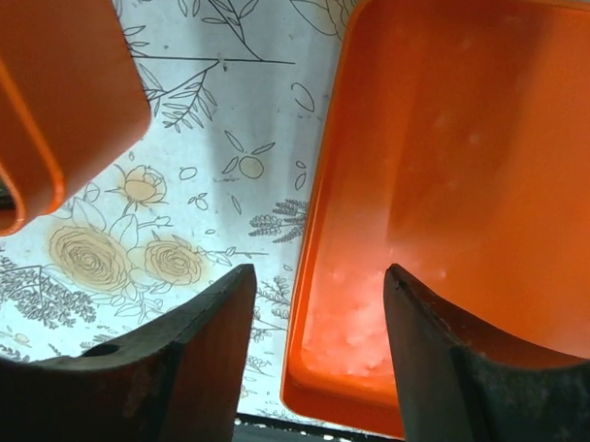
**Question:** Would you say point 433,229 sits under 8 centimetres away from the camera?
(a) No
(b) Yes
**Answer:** a

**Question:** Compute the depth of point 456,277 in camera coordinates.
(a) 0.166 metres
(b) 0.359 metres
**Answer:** a

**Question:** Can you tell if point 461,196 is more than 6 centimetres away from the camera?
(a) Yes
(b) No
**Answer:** a

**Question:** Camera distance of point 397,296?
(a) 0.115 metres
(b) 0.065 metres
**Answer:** a

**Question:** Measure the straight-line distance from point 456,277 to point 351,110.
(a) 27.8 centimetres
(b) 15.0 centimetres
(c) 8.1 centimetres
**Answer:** c

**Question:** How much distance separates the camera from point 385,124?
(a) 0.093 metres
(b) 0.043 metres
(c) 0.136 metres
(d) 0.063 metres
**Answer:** c

